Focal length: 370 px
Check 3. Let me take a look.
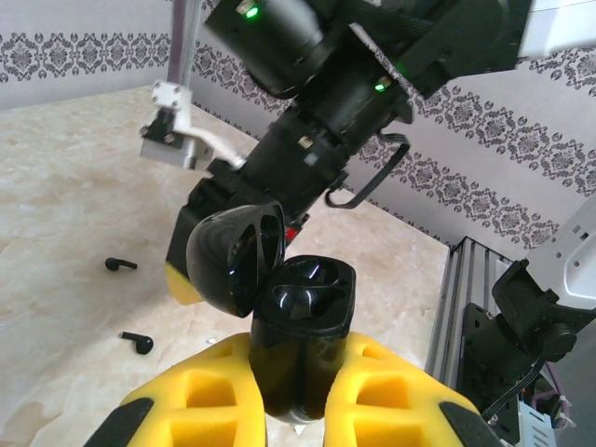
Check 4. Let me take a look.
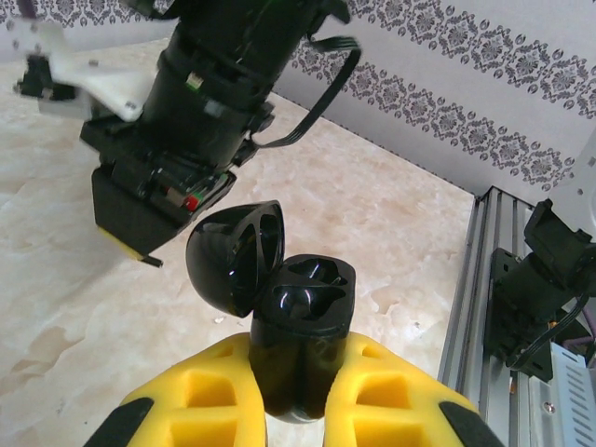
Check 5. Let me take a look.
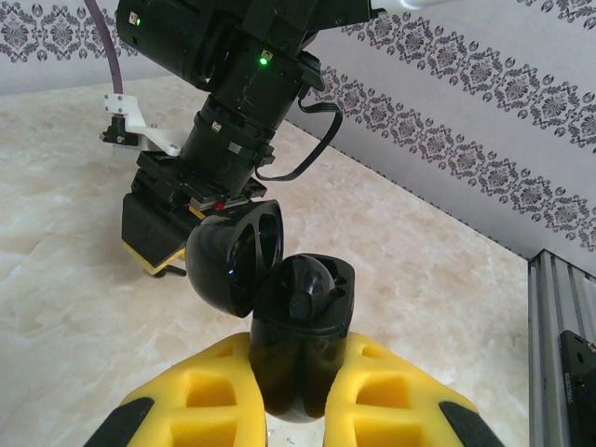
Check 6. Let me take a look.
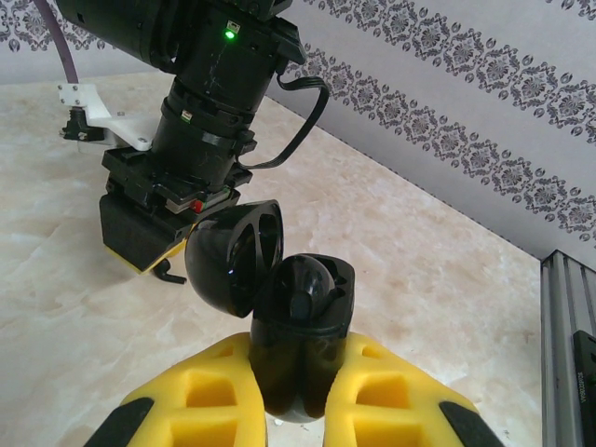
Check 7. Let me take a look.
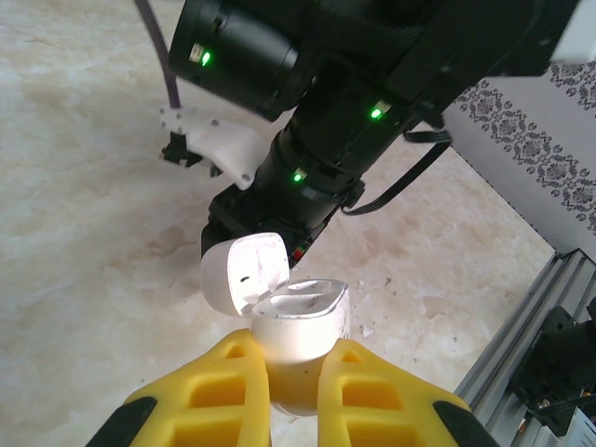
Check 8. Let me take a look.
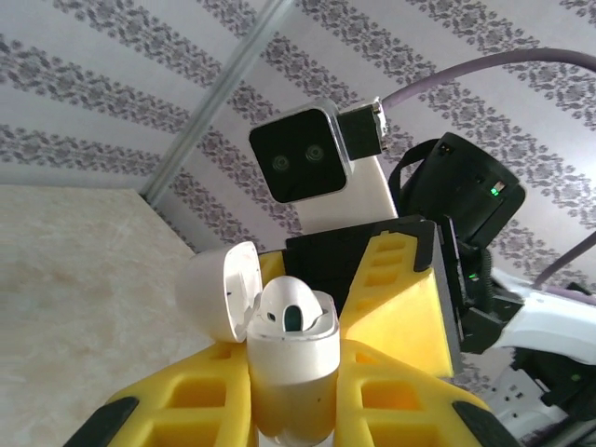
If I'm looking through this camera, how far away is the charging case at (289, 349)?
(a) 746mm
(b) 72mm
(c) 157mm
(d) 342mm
b
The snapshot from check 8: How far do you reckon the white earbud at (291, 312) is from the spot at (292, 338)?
6mm
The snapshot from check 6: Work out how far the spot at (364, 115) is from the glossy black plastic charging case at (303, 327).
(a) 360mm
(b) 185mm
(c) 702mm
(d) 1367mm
c
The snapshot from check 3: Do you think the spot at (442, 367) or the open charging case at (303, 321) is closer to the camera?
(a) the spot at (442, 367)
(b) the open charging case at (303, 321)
b
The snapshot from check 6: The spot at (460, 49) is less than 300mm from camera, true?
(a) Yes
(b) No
b
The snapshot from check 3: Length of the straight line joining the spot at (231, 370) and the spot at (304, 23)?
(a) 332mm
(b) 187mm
b
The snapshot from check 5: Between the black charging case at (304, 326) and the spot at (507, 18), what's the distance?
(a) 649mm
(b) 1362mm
a
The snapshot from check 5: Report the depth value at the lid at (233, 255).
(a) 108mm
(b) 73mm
b
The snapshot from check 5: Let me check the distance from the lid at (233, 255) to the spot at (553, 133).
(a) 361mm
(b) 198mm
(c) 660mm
c
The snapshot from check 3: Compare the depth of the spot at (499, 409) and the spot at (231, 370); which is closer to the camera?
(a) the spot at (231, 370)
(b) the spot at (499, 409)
a
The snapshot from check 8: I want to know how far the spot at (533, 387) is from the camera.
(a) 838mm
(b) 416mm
b
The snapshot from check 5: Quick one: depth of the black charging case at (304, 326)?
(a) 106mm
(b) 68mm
b
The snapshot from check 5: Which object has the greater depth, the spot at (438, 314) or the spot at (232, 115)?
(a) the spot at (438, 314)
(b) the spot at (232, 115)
a
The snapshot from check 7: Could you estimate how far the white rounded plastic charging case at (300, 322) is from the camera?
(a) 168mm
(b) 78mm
b
